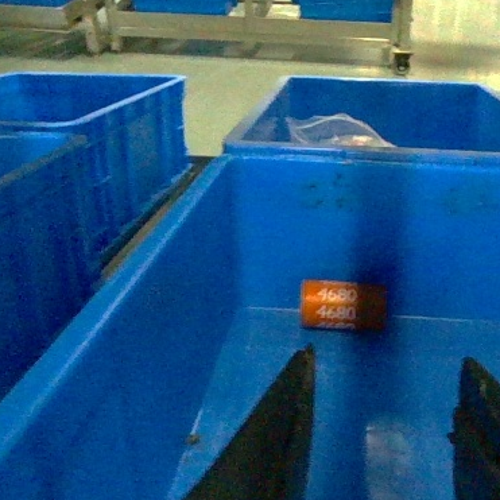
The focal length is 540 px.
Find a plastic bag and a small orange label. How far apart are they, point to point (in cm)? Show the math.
Plastic bag: at (326, 131), depth ≈ 74.0 cm
Small orange label: at (342, 305), depth ≈ 49.6 cm
Difference across the image ≈ 21.1 cm
Depth difference = 74.0 − 49.6 = 24.4 cm
Total distance = √(difference across the image² + depth difference²) = √(21.1² + 24.4²) = 32.3 cm
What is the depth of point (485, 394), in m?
0.085
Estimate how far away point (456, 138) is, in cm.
93.0
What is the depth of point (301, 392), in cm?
8.7
